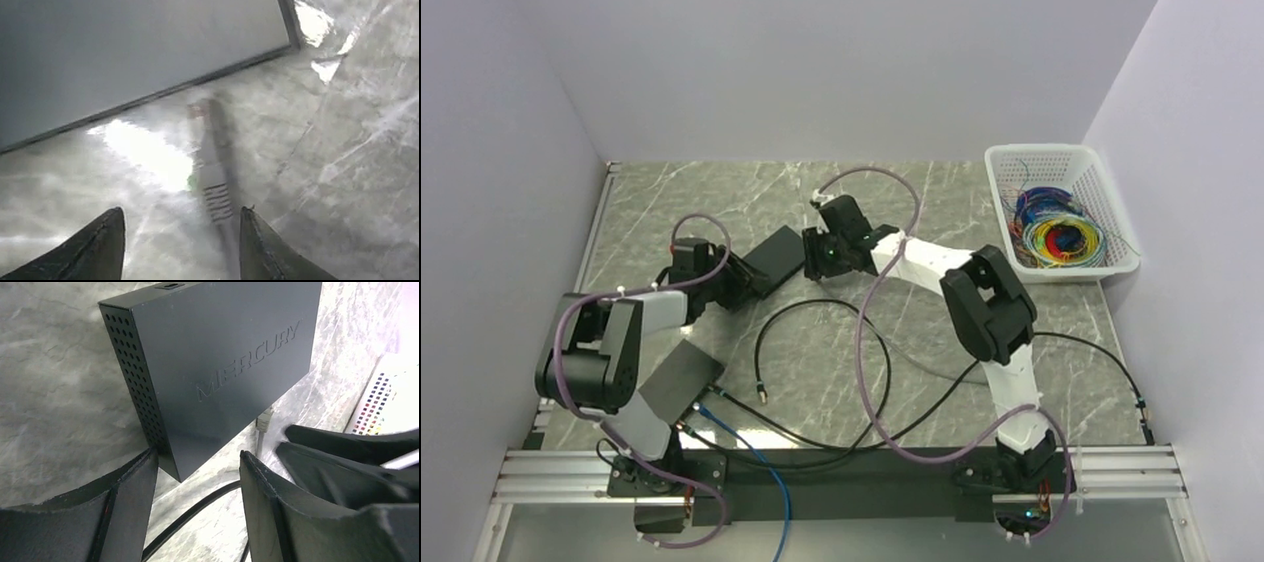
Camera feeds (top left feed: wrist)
Query: hmm, the grey plug located at (x=216, y=180)... left of my hand or right?
Result: right
Query: Find the distance between the grey plug located at (x=216, y=180) and the camera. Report lengths in cm. A rough figure will do. Number only.
Result: 17
